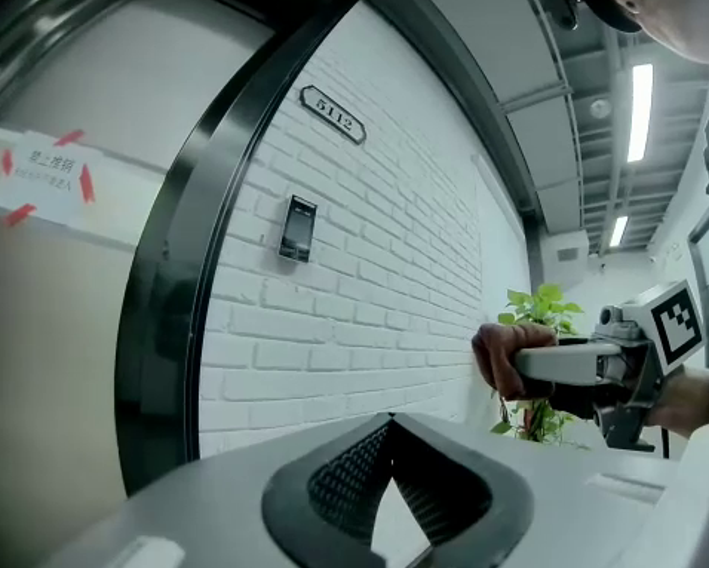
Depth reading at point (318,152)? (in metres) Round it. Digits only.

0.6

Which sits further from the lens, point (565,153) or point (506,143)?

point (506,143)

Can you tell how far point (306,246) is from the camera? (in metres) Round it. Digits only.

0.5

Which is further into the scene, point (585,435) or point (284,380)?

point (585,435)

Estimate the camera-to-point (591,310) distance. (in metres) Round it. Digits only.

2.6

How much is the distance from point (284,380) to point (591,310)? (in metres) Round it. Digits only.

4.8

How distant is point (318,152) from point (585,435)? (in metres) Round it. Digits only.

3.7

